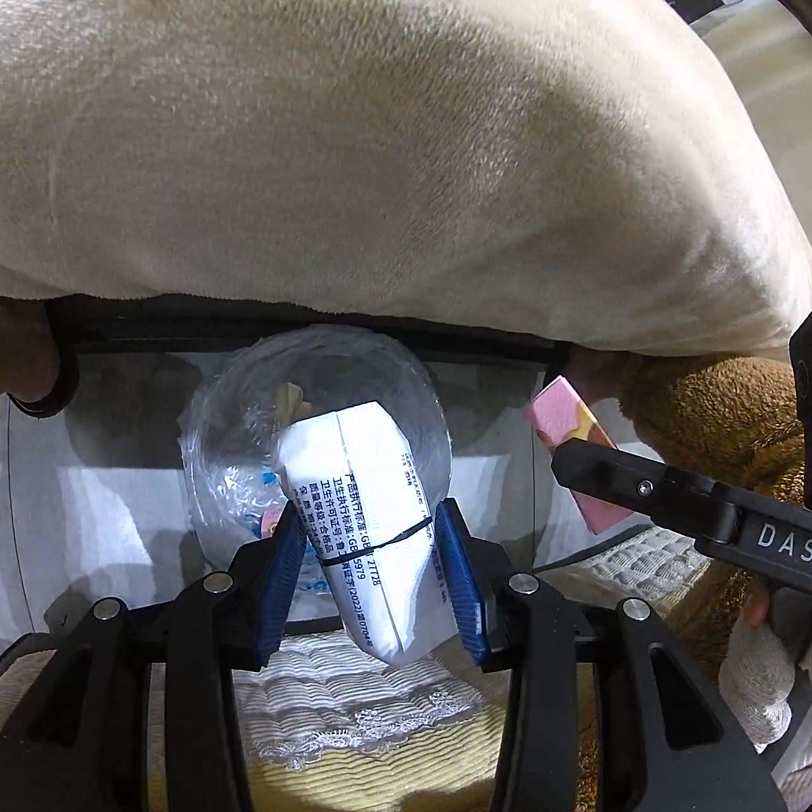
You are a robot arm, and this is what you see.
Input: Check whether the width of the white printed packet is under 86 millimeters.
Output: yes
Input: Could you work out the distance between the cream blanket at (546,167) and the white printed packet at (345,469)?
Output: 100 millimeters
